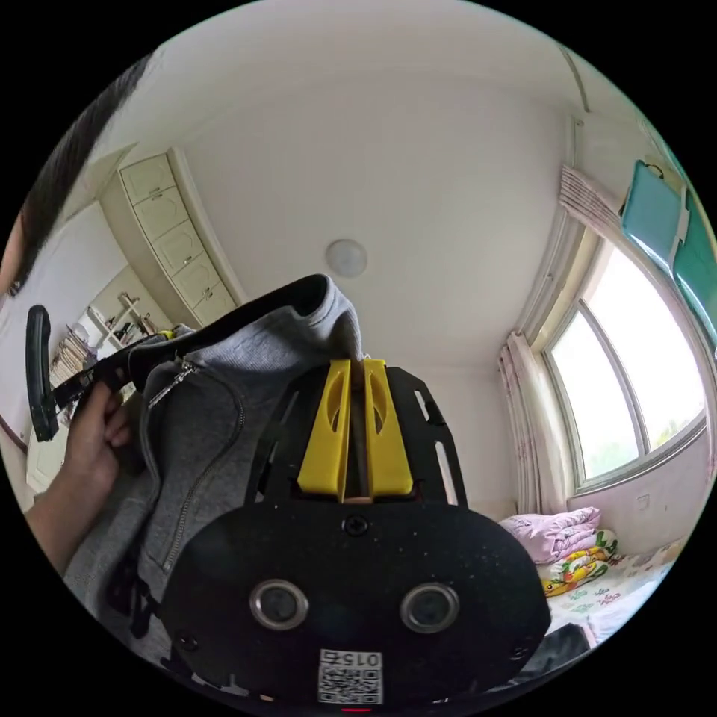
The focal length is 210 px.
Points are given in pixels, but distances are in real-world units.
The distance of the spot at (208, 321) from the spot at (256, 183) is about 1.93 m.
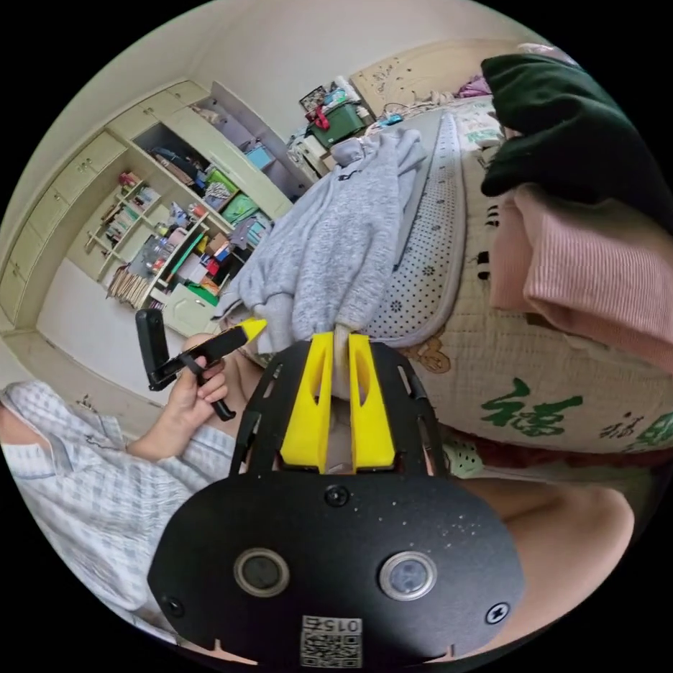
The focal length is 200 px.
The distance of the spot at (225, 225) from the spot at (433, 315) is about 3.06 m.
